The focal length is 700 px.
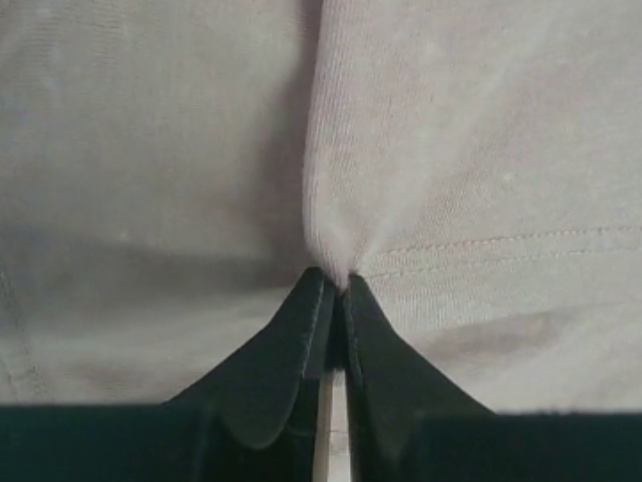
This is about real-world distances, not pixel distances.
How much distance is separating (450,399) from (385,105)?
73mm

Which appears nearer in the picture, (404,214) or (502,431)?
(502,431)

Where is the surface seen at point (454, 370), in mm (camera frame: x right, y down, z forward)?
(37, 36, 193)

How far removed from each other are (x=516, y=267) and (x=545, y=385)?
5.7 cm

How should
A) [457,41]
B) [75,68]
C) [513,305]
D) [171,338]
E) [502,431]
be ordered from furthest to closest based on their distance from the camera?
[513,305], [171,338], [457,41], [75,68], [502,431]

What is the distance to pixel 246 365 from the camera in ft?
0.306

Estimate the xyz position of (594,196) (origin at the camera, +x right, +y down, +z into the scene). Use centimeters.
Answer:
(6.7, -1.1, 16.9)

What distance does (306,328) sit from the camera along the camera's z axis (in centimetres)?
10.8

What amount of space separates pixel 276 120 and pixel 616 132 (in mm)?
83

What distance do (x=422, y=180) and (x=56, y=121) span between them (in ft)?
0.247

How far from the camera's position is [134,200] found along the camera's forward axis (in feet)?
0.440

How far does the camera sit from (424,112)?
143mm

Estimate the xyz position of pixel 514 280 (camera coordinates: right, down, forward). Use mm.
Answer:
(49, 10, 175)

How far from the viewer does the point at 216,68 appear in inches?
4.95

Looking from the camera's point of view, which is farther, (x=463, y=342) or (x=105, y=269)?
(x=463, y=342)

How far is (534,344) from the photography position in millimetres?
198

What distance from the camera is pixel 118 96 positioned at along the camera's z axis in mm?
122

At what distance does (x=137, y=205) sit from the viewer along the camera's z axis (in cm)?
13.5

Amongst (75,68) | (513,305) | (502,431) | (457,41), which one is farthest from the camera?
(513,305)

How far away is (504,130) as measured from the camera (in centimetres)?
15.4

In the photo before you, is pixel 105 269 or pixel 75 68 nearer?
pixel 75 68

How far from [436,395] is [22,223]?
8.5cm
